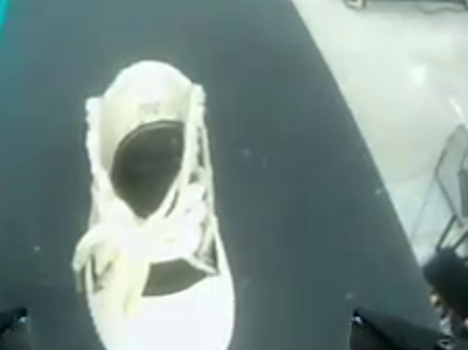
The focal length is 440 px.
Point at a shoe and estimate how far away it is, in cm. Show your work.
Position in the image: (148, 259)
Opposite edges: (83, 235), (215, 215)
Size in pixels = √((215 − 83)² + (235 − 215)²) = 134 px
True size ≈ 8.0 cm
Distance from the camera = focal length × true size / size in pixels = 440 × 8.0 / 134 = 26.3 cm
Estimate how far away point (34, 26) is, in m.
0.542
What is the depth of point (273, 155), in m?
0.377
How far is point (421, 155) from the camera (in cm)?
126.0
